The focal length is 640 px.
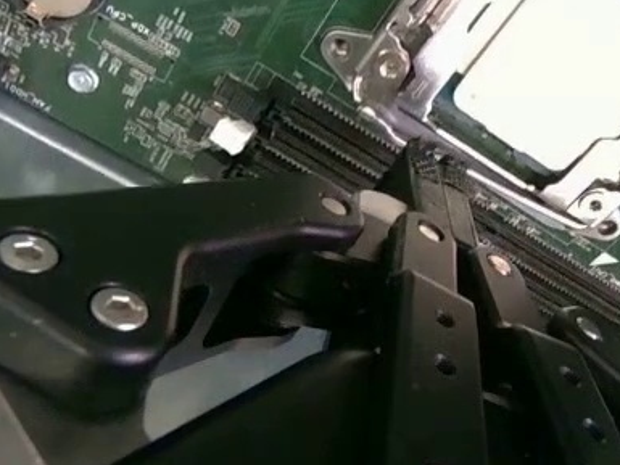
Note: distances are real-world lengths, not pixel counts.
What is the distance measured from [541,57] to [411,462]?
115mm

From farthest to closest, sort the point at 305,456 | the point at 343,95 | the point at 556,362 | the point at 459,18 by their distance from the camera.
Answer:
1. the point at 343,95
2. the point at 459,18
3. the point at 556,362
4. the point at 305,456

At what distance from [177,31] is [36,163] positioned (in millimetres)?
51

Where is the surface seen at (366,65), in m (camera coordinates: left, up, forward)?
(-0.014, 0.042, 0.158)

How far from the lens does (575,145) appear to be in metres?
0.16

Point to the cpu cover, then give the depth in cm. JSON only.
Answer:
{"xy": [392, 57], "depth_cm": 15.4}

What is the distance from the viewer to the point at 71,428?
0.07 m

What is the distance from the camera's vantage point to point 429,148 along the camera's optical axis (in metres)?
0.16

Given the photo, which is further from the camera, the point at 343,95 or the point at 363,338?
the point at 343,95

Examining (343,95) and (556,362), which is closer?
(556,362)

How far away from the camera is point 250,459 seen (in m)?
0.07

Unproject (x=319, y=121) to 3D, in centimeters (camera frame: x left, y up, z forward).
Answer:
(-0.3, 2.9, 17.0)

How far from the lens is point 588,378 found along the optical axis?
92mm

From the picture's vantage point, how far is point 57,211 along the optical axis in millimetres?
81

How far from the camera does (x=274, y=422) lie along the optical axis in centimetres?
7.2

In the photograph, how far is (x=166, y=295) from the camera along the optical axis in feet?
0.25

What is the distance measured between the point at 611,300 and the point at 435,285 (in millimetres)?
119

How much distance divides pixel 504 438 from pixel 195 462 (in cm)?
4.2
